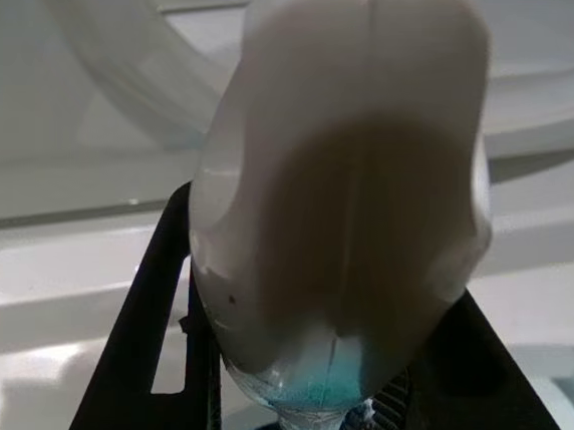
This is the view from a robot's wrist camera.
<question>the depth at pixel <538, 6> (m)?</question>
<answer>0.257m</answer>
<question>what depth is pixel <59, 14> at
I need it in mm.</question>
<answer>142mm</answer>
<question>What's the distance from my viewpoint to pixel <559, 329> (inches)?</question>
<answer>11.2in</answer>
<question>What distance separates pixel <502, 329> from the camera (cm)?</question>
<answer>27.8cm</answer>
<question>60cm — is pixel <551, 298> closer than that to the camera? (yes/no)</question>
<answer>yes</answer>
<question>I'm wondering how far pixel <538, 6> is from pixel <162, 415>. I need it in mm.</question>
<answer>233mm</answer>
